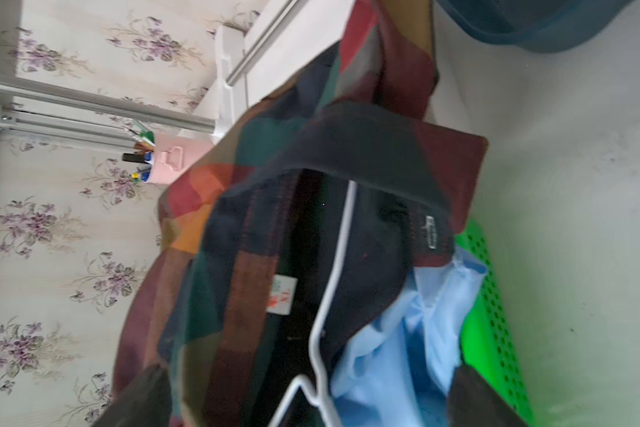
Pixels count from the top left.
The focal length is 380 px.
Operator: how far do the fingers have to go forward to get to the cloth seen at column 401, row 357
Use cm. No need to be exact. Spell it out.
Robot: nine centimetres
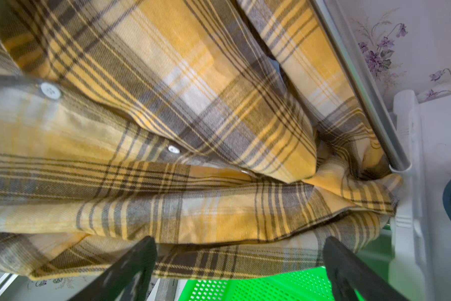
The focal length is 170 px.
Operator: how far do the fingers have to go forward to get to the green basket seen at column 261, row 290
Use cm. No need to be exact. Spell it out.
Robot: twelve centimetres
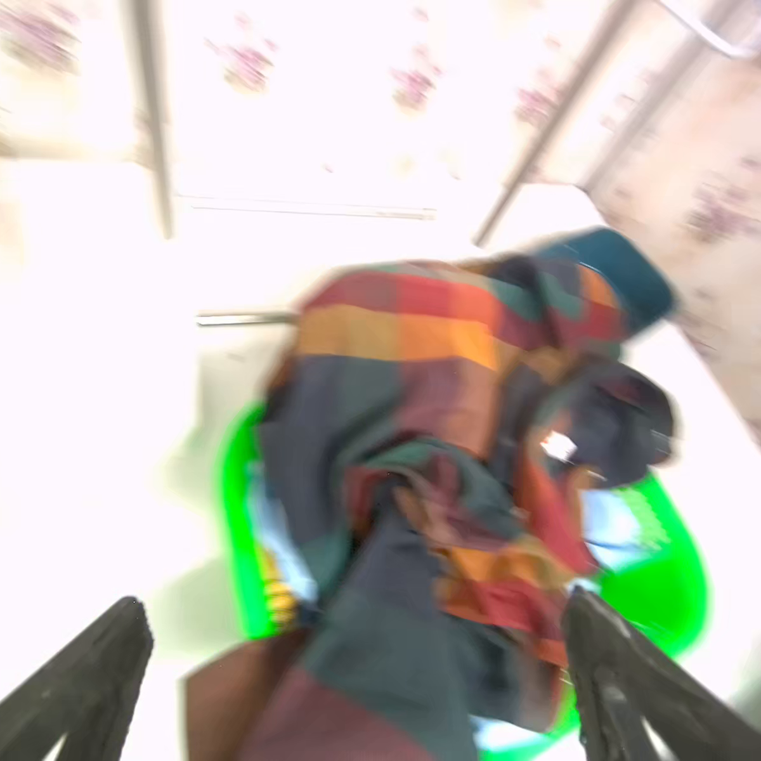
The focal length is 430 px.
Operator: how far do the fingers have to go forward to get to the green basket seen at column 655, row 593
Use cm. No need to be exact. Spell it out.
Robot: nineteen centimetres
